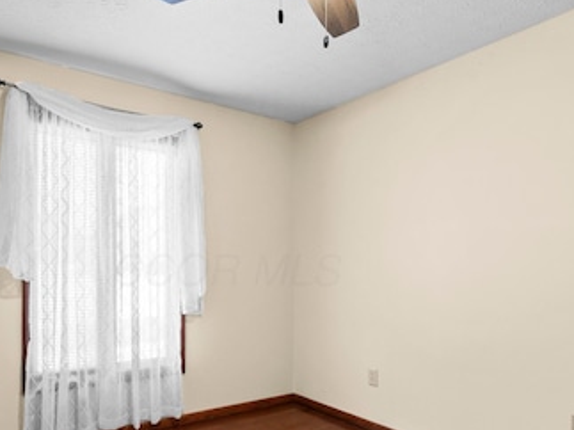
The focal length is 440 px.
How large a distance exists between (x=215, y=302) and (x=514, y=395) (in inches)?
81.7

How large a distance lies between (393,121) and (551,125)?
101cm

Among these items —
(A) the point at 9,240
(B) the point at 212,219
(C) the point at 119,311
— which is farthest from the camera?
(B) the point at 212,219

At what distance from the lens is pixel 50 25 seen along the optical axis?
2346mm

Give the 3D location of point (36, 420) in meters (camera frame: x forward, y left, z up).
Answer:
(2.40, 1.57, -1.28)

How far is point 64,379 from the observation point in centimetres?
247

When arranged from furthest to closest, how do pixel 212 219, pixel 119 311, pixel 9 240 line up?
pixel 212 219 > pixel 119 311 > pixel 9 240

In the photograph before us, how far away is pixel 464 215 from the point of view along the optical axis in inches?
114

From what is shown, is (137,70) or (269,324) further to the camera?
(269,324)

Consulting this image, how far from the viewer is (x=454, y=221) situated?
116 inches

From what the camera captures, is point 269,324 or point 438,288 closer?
point 438,288

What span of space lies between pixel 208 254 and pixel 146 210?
65cm

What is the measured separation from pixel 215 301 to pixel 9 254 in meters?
1.58

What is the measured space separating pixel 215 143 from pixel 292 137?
85 cm

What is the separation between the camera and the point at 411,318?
309 centimetres

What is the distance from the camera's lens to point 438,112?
311 cm

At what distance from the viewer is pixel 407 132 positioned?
10.7ft

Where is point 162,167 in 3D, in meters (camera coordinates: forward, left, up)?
(3.16, 0.93, 0.33)

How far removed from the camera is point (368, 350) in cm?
331

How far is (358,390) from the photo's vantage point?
3332mm

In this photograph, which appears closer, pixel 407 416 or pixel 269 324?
pixel 407 416

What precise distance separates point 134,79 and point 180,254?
1276 millimetres

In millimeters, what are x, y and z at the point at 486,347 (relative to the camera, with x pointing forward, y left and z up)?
(2695, -1146, -804)
